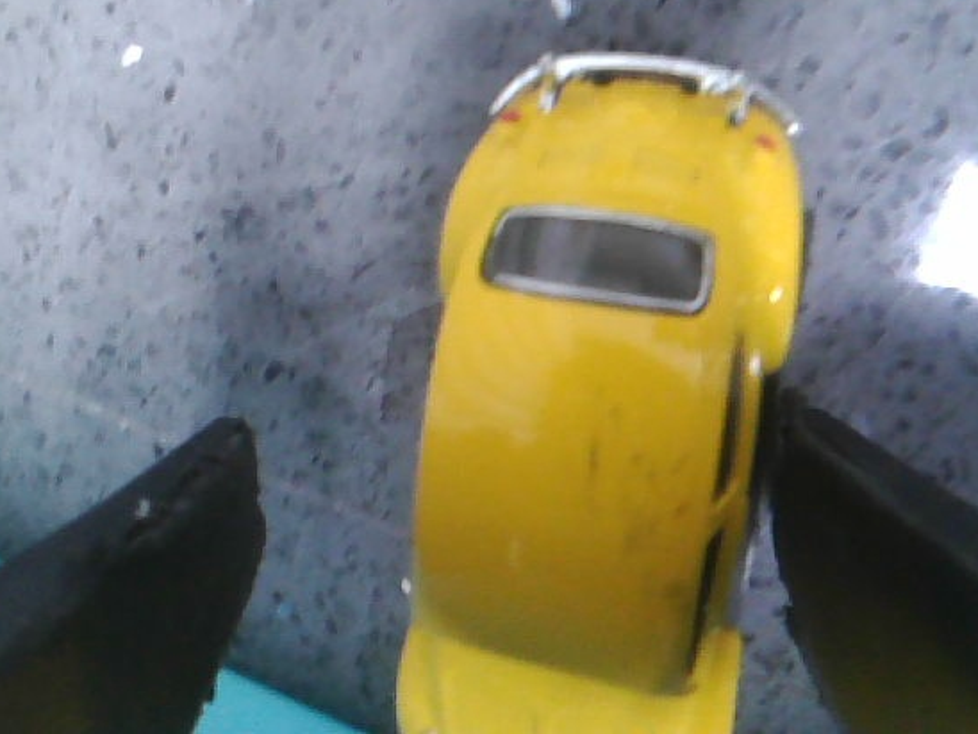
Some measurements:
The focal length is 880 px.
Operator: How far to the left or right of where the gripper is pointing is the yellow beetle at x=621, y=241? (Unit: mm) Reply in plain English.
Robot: The TCP must translate sideways to align with the yellow beetle at x=621, y=241, by 12 millimetres right.
